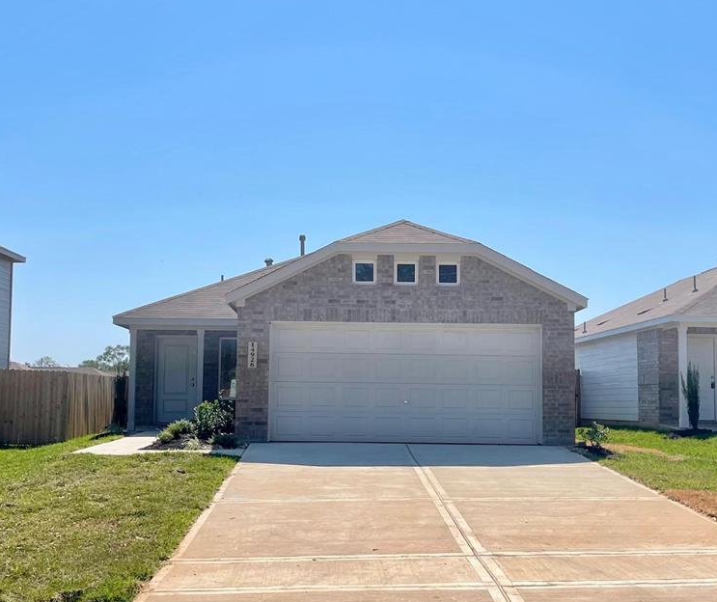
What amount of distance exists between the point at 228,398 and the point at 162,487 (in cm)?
747

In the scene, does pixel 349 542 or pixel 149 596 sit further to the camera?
pixel 349 542

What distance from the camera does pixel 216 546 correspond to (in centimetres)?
799

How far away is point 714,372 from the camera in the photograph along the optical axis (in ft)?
62.9

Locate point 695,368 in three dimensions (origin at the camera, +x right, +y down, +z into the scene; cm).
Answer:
(807, 161, 1917)

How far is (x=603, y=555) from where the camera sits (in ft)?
25.1

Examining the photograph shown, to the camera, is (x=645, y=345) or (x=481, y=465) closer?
(x=481, y=465)

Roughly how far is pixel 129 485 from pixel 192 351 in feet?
30.8

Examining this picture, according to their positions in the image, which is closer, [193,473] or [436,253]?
[193,473]

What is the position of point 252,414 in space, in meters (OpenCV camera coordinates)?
(-2.02, 2.16, 15.45)

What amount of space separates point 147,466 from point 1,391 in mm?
6076

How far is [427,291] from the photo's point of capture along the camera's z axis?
51.8 feet

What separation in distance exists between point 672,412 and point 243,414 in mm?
10211

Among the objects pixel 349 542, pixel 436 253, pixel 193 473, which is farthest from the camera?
pixel 436 253

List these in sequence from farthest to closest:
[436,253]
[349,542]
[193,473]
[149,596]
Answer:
1. [436,253]
2. [193,473]
3. [349,542]
4. [149,596]

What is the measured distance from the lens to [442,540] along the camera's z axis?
27.0ft

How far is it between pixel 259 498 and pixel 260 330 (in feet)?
18.6

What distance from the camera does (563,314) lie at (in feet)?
51.7

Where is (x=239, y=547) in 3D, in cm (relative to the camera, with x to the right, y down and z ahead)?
(-117, 243, 799)

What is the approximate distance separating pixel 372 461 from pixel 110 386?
955 centimetres

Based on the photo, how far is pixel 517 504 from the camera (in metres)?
10.1

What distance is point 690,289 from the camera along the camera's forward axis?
23.2 meters

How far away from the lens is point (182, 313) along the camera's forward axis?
63.8 feet
